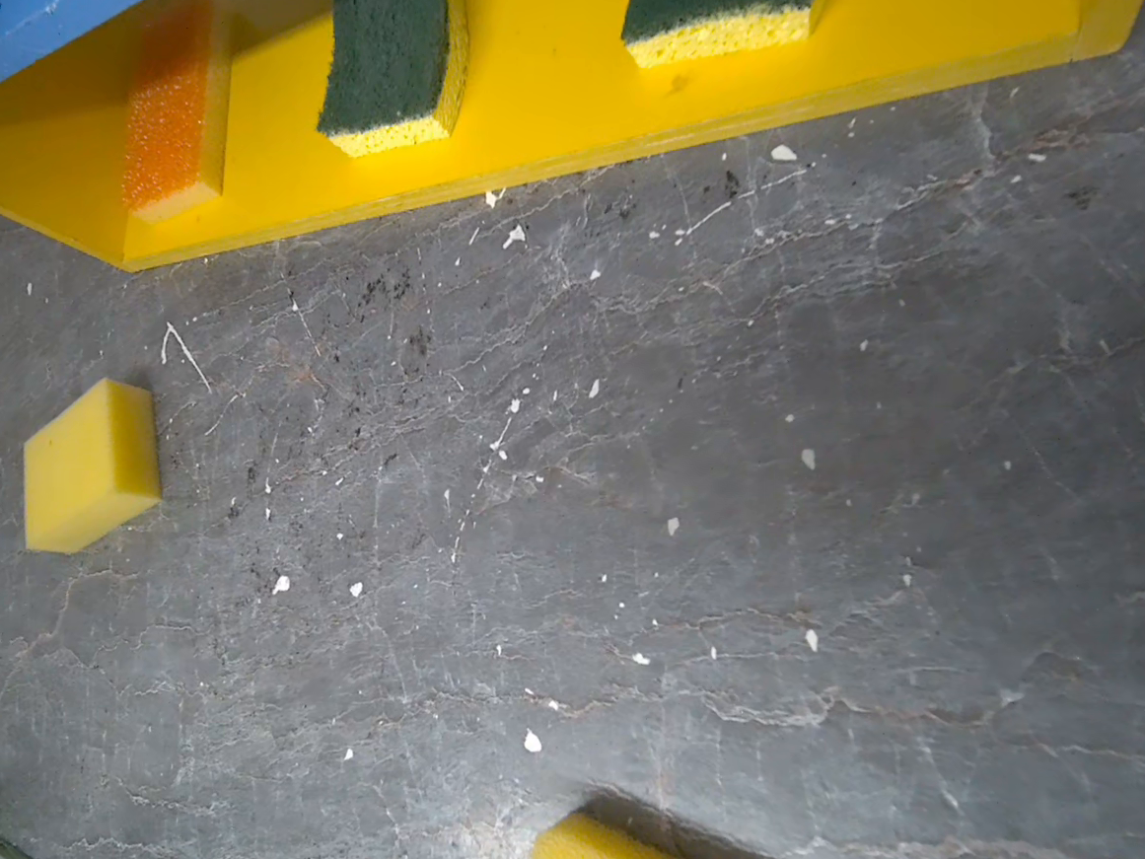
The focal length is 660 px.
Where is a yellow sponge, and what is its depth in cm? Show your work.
Pixel: (92, 482)
Opposite edges: (85, 394), (94, 541)
Size in pixels = sqrt((94 - 85)**2 + (541 - 394)**2) = 147 px
Physical size ~ 8.7 cm
Depth = focal length * physical size / size in pixels = 660 * 8.7 / 147 = 39.1 cm
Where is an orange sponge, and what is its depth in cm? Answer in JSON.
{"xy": [178, 100], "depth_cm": 38.5}
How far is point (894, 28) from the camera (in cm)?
21.4
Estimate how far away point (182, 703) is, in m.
0.376
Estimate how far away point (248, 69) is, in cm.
38.6
